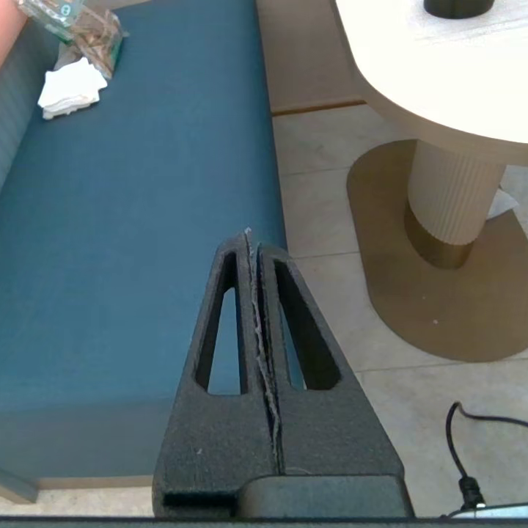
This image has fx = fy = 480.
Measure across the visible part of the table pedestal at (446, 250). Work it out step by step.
True size ≈ 38.3 cm
Edge pixels: (366, 277), (519, 226)
Size in the image = √((519 - 366)² + (277 - 226)²) = 161 px
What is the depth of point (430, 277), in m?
1.060
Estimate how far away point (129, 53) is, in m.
1.155
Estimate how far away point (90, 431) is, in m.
0.692
